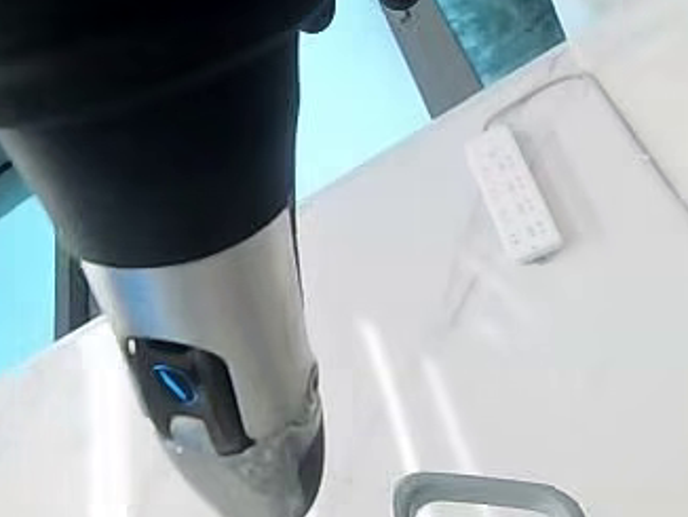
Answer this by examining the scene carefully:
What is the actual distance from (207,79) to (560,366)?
24.25 inches

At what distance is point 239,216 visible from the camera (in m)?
0.065

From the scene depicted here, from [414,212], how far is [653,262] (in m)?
0.253

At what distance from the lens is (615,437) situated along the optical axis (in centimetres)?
58.5

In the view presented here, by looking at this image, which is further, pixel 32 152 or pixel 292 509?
pixel 292 509

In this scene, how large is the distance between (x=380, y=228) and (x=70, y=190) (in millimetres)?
719

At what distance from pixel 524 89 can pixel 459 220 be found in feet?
0.516

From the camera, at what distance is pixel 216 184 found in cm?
6.1

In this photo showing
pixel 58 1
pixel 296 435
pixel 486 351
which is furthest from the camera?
pixel 486 351

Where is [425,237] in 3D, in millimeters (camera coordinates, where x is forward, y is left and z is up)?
(737, -90, 25)

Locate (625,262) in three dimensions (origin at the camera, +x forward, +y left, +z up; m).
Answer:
(0.610, -0.251, -0.003)

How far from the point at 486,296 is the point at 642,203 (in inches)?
6.53

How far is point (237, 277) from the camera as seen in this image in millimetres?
69

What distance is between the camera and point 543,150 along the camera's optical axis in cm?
68.6

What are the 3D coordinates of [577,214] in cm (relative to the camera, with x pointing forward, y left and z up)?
(64.7, -22.3, 4.4)

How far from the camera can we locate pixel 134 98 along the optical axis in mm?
51

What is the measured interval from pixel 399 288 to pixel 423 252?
0.048 meters

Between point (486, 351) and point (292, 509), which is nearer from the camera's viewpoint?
point (292, 509)

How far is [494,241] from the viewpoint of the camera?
0.690 m

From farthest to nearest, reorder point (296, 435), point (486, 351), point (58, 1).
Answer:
1. point (486, 351)
2. point (296, 435)
3. point (58, 1)

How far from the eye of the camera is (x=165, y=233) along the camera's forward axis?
0.061 meters

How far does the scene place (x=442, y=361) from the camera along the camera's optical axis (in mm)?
679
